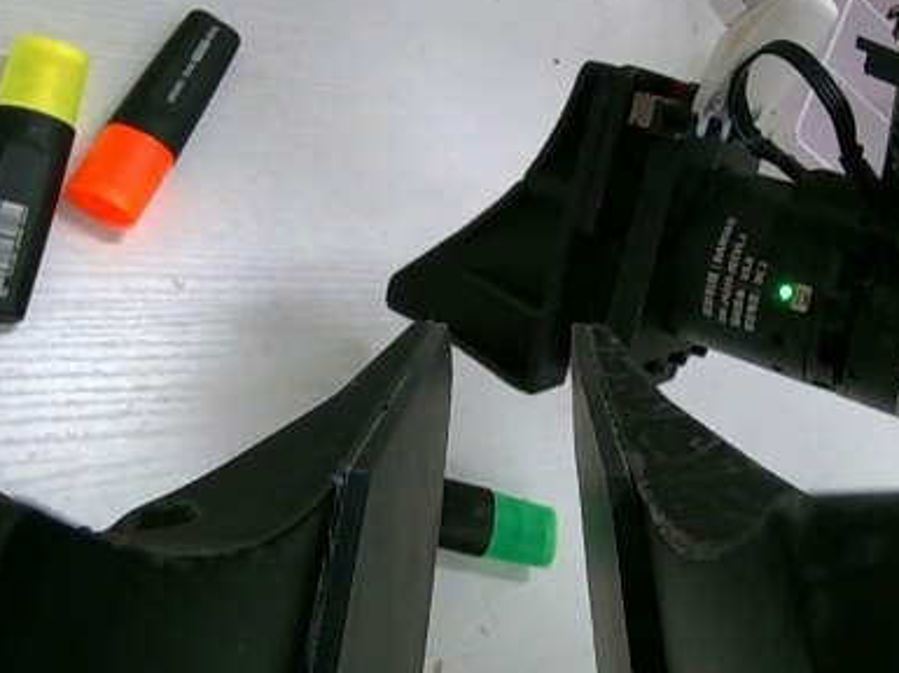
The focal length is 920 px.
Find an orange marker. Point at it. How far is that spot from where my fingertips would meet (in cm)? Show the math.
Where the fingertips would meet: at (507, 340), depth ≈ 14.9 cm
Orange marker: at (141, 146), depth ≈ 33.1 cm
Forward = object depth − fingertip depth = 33.1 − 14.9 = 18.2 cm
Right of the fingertips ≈ -14.0 cm
Down from the fingertips ≈ -5.0 cm
Total distance = √(forward² + right² + down²) = √(18.2² + (-14.0)² + (-5.0)²) = 23.5 cm
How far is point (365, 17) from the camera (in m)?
0.449
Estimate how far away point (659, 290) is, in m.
0.267
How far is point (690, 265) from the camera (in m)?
0.263
